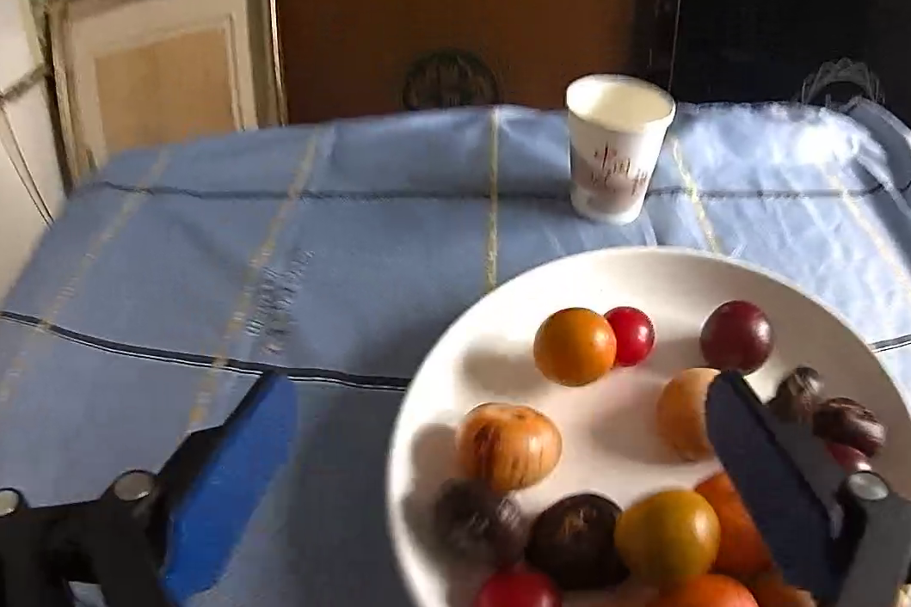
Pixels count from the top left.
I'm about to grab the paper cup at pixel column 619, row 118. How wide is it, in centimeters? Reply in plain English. The real-world width of the paper cup at pixel column 619, row 118 is close to 6.2 centimeters.
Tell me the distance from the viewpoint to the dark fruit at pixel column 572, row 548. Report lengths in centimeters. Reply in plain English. The dark fruit at pixel column 572, row 548 appears at a camera distance of 17.5 centimeters.
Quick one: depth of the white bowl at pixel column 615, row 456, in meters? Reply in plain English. The camera is separated from the white bowl at pixel column 615, row 456 by 0.232 meters.
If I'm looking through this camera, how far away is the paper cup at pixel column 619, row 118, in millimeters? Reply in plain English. From where the picture was taken, the paper cup at pixel column 619, row 118 is about 343 millimeters away.
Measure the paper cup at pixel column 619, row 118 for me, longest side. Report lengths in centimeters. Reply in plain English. The object referred to as the paper cup at pixel column 619, row 118 is roughly 10.5 centimeters long.
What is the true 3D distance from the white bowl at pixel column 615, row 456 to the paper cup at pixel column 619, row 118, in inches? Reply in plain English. From the white bowl at pixel column 615, row 456 to the paper cup at pixel column 619, row 118 it is 8.5 inches.
